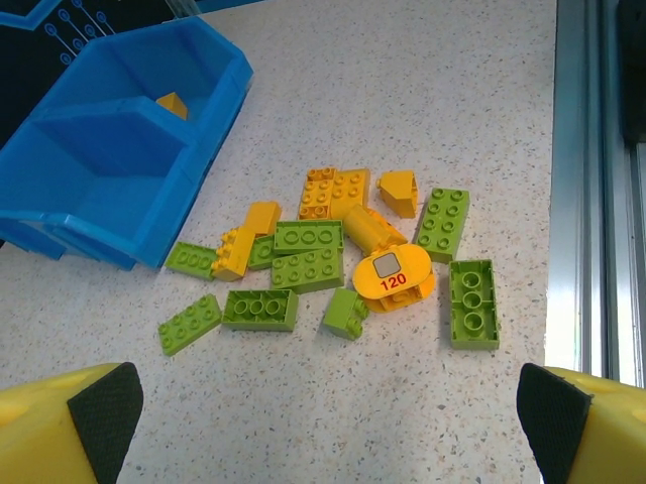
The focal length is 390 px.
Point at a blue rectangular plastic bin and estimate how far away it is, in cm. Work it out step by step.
Position in the image: (104, 170)
Edge pixels: (56, 257), (174, 21)
Size in pixels = √((174 - 56)² + (257 - 21)²) = 264 px
Physical size ≈ 34.0 cm
Depth = focal length · physical size / size in pixels = 390 · 34.0 / 264 = 50.2 cm
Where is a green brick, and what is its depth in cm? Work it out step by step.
Position in the image: (474, 320)
Edge pixels: (472, 260), (475, 349)
Size in pixels = √((475 - 472)² + (349 - 260)²) = 89 px
Physical size ≈ 6.7 cm
Depth = focal length · physical size / size in pixels = 390 · 6.7 / 89 = 29.4 cm
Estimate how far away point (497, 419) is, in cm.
26.2
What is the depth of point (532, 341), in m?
0.279
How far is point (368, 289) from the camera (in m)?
0.307
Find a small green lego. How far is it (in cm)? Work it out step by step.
Position in the image: (442, 219)
Edge pixels: (420, 218), (462, 229)
Size in pixels = √((462 - 420)² + (229 - 218)²) = 43 px
Physical size ≈ 3.6 cm
Depth = focal length · physical size / size in pixels = 390 · 3.6 / 43 = 32.7 cm
